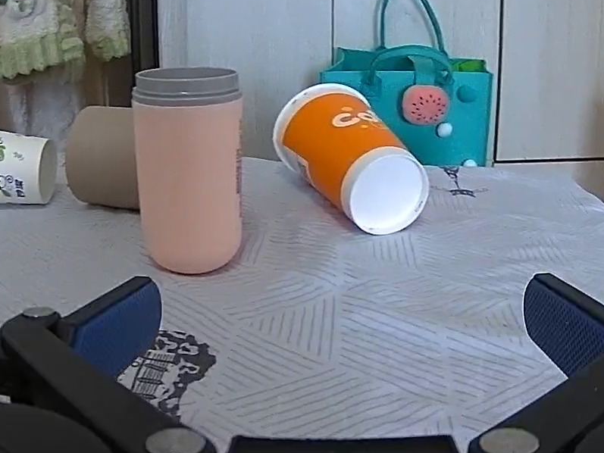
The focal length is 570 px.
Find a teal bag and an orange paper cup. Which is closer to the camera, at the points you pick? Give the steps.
Teal bag: at (432, 98), depth ≈ 92.0 cm
Orange paper cup: at (331, 135), depth ≈ 40.5 cm
Depths: 40.5 < 92.0
Closer to the camera: orange paper cup
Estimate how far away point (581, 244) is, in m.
0.364
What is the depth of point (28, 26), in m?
0.769
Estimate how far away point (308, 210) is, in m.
0.417
